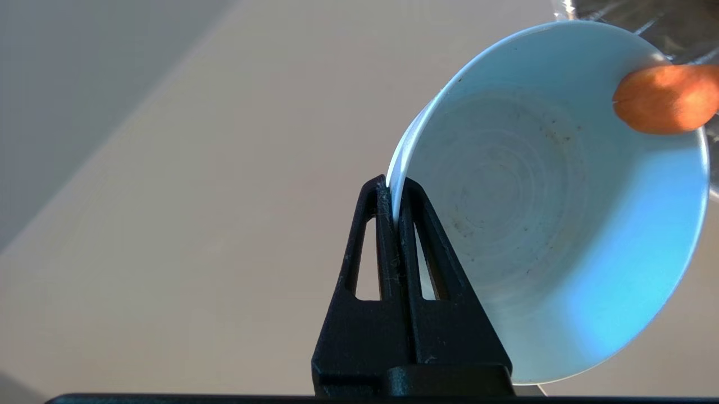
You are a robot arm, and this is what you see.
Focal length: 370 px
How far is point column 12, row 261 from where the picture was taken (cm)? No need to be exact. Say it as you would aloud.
Twenty-two centimetres

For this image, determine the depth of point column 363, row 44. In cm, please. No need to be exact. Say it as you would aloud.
Twenty-three centimetres

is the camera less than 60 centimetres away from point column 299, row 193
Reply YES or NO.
YES

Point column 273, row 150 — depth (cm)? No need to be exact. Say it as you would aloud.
Twenty-four centimetres

